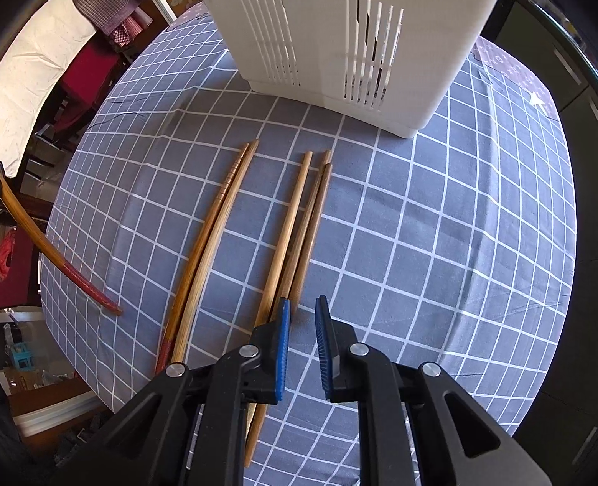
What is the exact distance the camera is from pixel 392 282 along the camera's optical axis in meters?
0.13

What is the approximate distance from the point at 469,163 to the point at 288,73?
0.14 meters

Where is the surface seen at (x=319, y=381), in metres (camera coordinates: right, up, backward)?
(0.012, -0.083, -0.125)

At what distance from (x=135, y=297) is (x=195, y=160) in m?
0.11

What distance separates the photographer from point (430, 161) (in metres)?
0.13

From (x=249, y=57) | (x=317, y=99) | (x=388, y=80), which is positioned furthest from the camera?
(x=317, y=99)

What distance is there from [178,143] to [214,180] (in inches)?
2.12

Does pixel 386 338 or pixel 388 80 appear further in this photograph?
pixel 386 338

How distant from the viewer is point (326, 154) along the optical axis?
5.45 inches

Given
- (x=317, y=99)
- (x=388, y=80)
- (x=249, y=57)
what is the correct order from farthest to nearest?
(x=317, y=99) → (x=249, y=57) → (x=388, y=80)

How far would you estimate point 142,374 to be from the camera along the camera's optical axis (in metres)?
0.14

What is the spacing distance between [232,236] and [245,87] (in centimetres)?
12.3

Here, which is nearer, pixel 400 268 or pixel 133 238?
pixel 400 268

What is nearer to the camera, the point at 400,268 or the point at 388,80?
the point at 388,80

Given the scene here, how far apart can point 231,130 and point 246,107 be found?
23 mm

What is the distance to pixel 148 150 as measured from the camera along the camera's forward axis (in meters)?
0.16

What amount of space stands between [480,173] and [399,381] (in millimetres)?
149

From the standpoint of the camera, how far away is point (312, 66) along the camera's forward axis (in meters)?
0.11

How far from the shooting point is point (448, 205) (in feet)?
0.42

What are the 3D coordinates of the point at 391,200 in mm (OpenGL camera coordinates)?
(55, 26, -133)

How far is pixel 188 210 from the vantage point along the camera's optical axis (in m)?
0.15

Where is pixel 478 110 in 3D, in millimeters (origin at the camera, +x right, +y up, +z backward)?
(151, 113, -132)

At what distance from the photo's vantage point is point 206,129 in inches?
6.16
